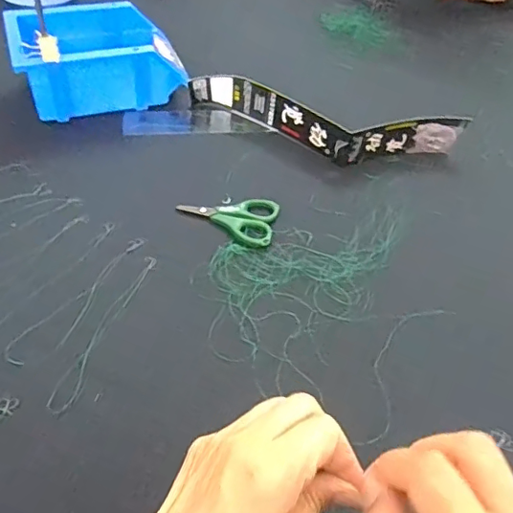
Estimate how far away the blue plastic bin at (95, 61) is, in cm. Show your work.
Edge pixels: (11, 65), (183, 65)
Real size ≈ 20.0 cm
Size in pixels = 183 − 11 = 172 px
Focal length ≈ 530 px
Depth = focal length × real size ÷ size in pixels = 530 × 20.0 ÷ 172 = 61.6 cm
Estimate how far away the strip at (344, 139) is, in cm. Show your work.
Edge pixels: (191, 100), (451, 148)
Real size ≈ 29.8 cm
Size in pixels = √((451 − 191)² + (148 − 100)²) = 264 px
Depth = focal length × real size ÷ size in pixels = 530 × 29.8 ÷ 264 = 59.8 cm
